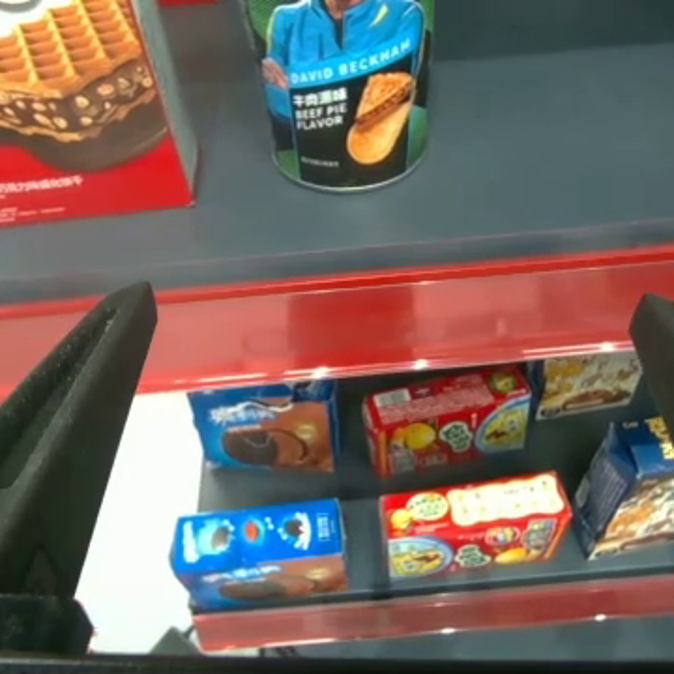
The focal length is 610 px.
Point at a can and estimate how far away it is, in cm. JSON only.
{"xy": [341, 49], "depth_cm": 19.9}
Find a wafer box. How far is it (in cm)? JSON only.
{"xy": [21, 87], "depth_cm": 19.6}
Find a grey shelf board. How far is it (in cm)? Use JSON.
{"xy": [616, 143], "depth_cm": 25.3}
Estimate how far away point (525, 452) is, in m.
0.62
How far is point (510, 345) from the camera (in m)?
0.23
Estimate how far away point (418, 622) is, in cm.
54.7
